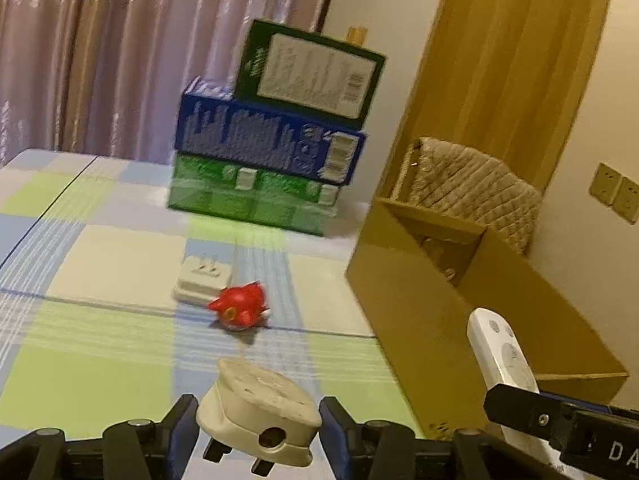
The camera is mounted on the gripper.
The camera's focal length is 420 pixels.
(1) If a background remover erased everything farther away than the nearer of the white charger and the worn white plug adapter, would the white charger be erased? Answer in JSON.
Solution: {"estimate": "yes"}
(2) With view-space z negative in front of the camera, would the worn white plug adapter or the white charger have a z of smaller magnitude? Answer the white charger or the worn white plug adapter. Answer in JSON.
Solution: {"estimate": "the worn white plug adapter"}
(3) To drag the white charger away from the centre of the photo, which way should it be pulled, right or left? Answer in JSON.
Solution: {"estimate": "left"}
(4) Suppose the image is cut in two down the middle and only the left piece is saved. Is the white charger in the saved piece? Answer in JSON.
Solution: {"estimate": "yes"}
